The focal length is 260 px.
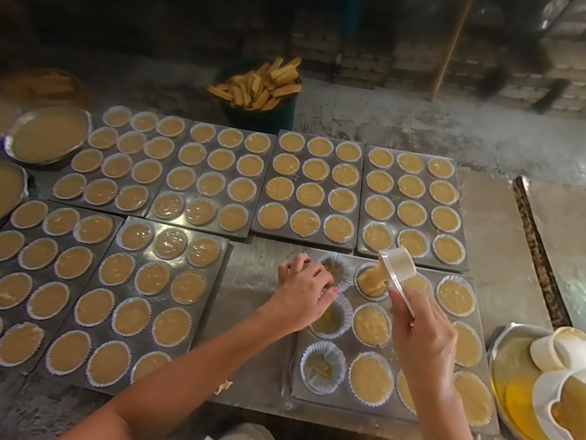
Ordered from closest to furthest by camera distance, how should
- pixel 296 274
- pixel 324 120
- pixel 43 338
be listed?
pixel 296 274 < pixel 43 338 < pixel 324 120

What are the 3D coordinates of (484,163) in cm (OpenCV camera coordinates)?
(138.4, -40.9, 187.6)

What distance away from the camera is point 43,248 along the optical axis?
539mm

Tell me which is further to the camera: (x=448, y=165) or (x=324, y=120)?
(x=324, y=120)

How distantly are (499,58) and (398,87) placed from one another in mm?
753

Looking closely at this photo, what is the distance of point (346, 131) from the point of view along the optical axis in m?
1.976

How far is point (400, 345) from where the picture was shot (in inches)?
12.34

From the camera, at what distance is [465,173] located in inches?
28.46

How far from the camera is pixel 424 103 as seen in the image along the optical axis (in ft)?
7.052

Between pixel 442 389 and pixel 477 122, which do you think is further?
pixel 477 122

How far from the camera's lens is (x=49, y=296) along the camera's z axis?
19.84 inches

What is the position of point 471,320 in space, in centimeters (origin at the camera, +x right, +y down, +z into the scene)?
(31.5, 17.6, 45.9)

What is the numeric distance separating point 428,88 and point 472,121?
1.590 feet

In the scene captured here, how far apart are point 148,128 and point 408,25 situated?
2159mm

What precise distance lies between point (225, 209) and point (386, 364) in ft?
1.427

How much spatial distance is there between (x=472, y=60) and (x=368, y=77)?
2.641 feet

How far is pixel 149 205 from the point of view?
24.19 inches

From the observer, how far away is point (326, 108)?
2112 millimetres

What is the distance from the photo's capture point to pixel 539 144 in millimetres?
2117

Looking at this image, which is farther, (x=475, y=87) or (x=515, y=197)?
(x=475, y=87)

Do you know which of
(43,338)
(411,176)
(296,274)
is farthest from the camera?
(411,176)

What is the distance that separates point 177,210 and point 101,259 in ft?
0.592

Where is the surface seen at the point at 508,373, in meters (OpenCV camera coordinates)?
(0.399, 0.284, 0.481)
